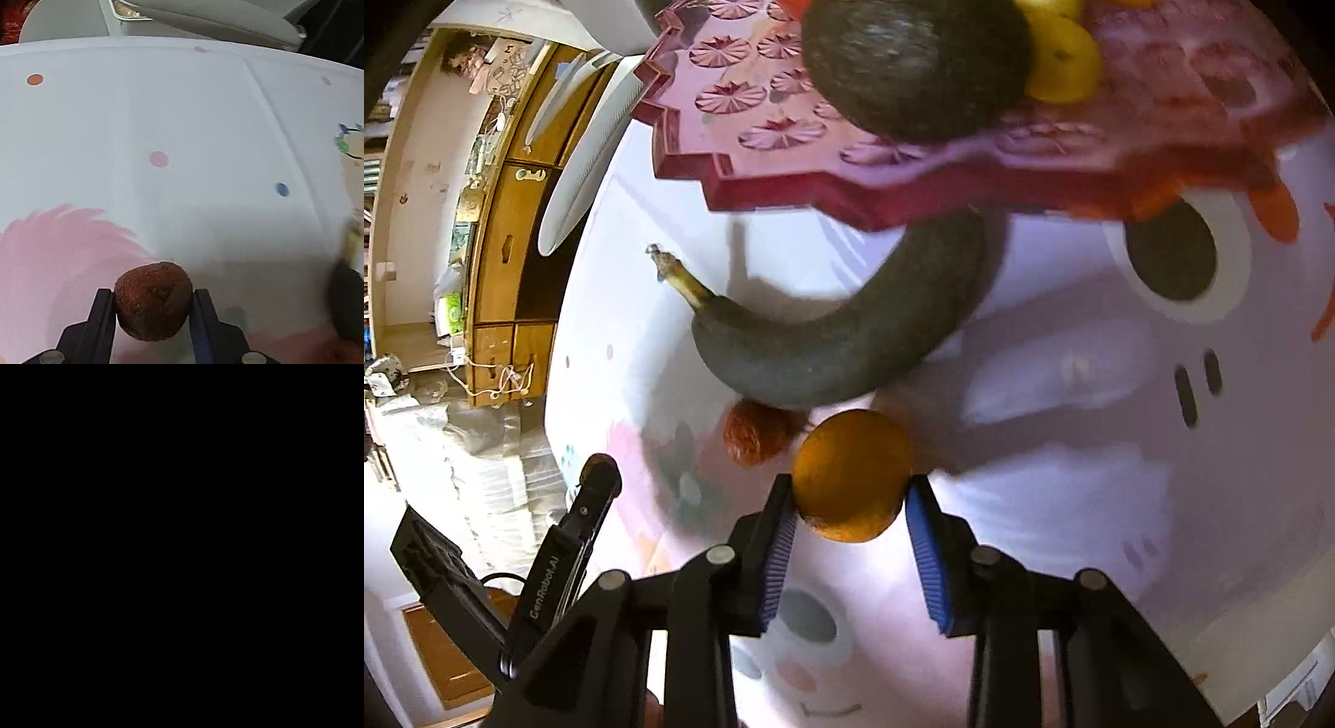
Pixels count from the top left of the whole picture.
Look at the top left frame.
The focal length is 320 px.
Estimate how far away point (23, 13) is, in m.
0.962
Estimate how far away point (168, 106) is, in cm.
22.5
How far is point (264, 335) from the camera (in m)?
0.170
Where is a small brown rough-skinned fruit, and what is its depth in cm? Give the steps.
Position in the image: (153, 300)
Edges: (144, 265), (165, 340)
Apparent span = sqrt((165 - 144)^2 + (340 - 265)^2) = 78 px
Actual span ≈ 2.9 cm
Depth = focal length * actual span / apparent span = 320 * 2.9 / 78 = 11.9 cm
